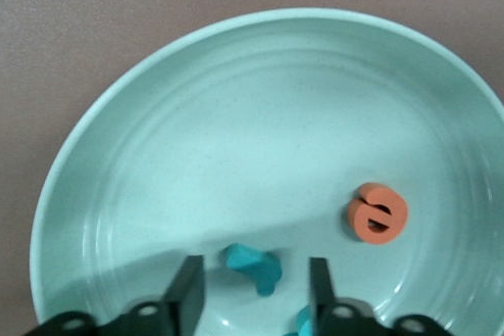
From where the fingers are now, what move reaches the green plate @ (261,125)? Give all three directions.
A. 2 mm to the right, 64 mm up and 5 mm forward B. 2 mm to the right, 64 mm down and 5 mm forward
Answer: A. 2 mm to the right, 64 mm up and 5 mm forward
